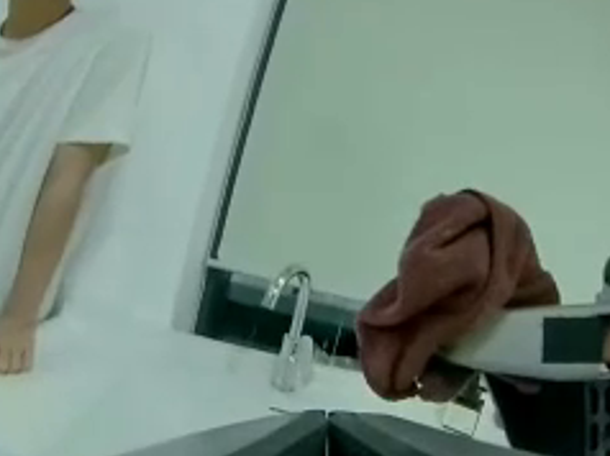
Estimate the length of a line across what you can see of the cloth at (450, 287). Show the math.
Actual span ≈ 9.9 cm
Edge pixels: (362, 365), (524, 223)
Apparent span = √((524 - 362)² + (365 - 223)²) = 215 px
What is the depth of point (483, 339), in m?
0.165
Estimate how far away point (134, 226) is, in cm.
78.2
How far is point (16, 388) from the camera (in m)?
0.461
